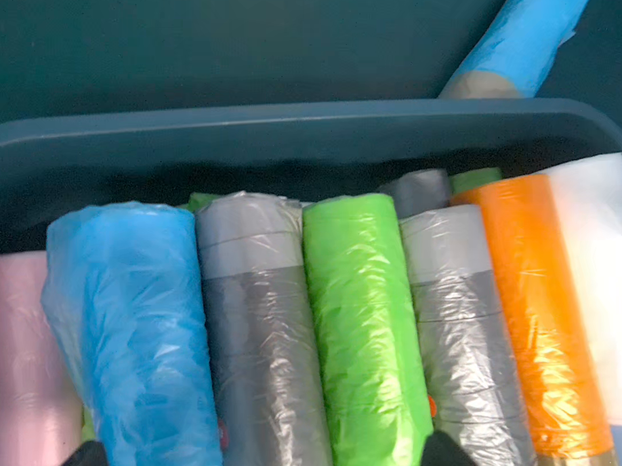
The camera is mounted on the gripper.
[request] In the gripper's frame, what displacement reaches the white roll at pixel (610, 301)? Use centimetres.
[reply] 16.2 right, 2.1 down and 8.0 forward
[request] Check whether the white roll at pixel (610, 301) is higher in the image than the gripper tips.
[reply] yes
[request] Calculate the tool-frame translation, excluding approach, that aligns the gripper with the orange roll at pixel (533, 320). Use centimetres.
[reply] 12.4 right and 2.7 down
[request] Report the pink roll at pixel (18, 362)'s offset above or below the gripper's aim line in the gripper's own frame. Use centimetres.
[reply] 3.5 down
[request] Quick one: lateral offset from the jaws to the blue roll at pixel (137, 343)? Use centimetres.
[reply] 4.0 left
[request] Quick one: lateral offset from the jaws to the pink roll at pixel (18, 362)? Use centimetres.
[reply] 10.1 left
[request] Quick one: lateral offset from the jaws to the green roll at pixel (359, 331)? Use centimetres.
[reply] 3.9 right
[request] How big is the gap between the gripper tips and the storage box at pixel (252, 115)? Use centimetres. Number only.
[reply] 11.2
